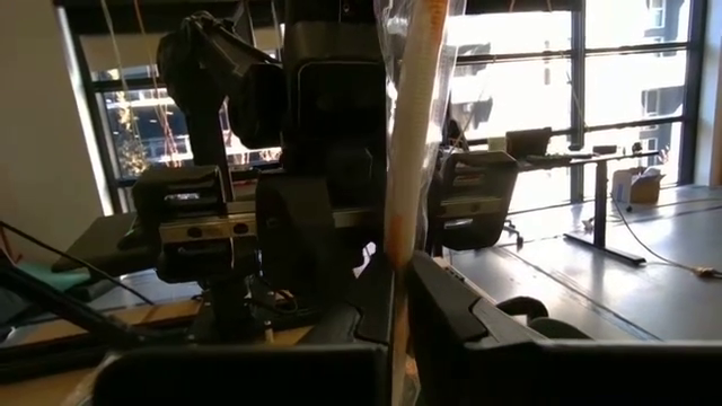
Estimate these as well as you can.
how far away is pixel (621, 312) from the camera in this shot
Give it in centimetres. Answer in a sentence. Looking through the camera, pixel (621, 312) is about 203.4 cm away.
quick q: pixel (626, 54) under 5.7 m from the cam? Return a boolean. True
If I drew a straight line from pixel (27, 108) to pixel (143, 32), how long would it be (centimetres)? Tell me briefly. Straight-line distance, pixel (27, 108) to pixel (143, 32): 99.8 cm.
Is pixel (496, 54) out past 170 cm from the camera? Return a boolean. True
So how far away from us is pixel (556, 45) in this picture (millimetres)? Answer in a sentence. From the viewpoint of this photo, pixel (556, 45) is 3758 mm away.
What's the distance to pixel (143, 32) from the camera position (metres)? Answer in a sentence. The depth of pixel (143, 32) is 2.806 m.
